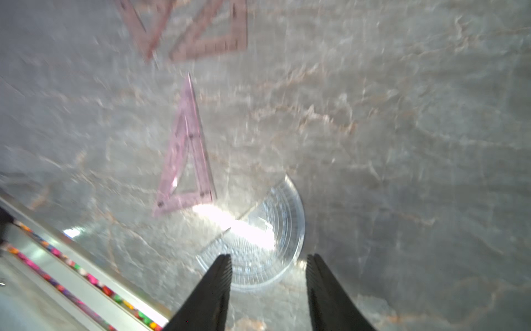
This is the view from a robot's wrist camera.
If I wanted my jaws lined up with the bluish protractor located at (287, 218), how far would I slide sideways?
15 millimeters to the right.
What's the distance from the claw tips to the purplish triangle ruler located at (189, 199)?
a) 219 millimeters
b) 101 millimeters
b
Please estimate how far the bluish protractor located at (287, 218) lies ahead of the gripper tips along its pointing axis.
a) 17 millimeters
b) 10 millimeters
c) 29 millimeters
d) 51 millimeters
d
